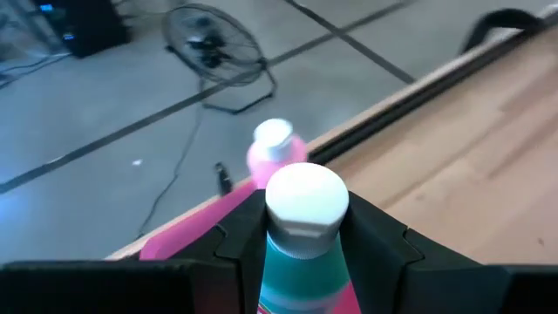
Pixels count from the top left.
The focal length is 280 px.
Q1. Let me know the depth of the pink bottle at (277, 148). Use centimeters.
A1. around 21.3cm

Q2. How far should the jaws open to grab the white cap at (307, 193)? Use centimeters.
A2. around 2.5cm

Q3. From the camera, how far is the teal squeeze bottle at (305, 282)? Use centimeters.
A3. around 10.2cm

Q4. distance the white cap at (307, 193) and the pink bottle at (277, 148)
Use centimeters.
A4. around 12.1cm

